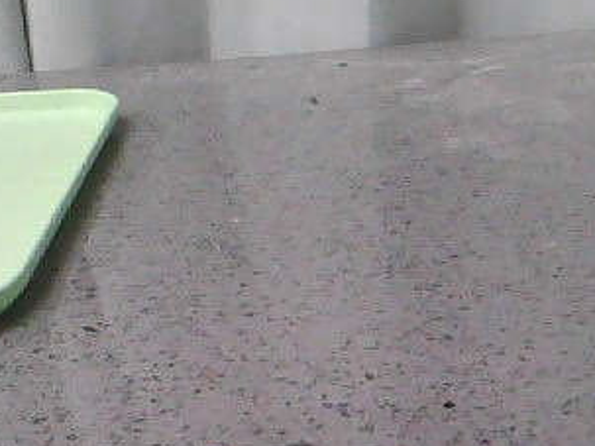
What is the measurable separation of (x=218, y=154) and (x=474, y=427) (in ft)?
0.82

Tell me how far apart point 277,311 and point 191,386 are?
51 mm

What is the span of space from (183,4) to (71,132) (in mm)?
179

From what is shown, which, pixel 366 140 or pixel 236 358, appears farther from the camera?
pixel 366 140

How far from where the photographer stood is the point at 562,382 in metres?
0.28

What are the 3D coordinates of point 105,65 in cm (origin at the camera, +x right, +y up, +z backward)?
(-13.2, 10.8, -66.6)

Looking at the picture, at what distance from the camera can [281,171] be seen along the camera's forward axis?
44.8 centimetres

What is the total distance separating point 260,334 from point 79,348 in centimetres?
5.9

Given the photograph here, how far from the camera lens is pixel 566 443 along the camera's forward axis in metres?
0.25

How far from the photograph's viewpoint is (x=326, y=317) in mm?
320

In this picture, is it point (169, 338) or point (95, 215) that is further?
point (95, 215)

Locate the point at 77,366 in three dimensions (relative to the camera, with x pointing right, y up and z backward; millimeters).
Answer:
(-69, -45, -301)

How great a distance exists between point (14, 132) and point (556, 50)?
0.33 m

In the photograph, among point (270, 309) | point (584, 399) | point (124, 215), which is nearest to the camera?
point (584, 399)

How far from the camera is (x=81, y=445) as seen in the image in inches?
10.34

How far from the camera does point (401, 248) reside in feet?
1.20

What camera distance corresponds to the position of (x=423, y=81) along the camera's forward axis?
56.8cm

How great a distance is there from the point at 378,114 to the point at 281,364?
24.7 centimetres

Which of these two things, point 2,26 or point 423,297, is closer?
point 423,297

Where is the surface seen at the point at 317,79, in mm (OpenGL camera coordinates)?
(12, 86, -588)

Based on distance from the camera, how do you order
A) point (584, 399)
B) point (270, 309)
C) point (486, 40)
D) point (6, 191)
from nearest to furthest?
point (584, 399) < point (270, 309) < point (6, 191) < point (486, 40)

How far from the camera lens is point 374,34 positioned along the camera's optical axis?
2.177 ft

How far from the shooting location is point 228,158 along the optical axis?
1.542ft
